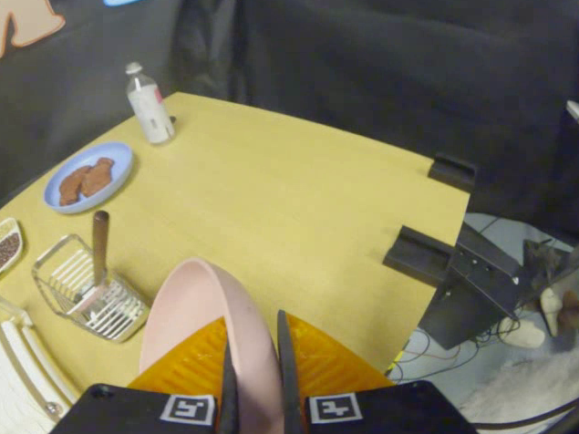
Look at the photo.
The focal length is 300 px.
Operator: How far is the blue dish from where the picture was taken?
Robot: 501 millimeters
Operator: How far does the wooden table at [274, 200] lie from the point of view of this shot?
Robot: 434 millimeters
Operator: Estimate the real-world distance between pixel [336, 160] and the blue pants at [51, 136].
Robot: no blue pants in this image
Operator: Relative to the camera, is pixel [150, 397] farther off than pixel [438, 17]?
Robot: no
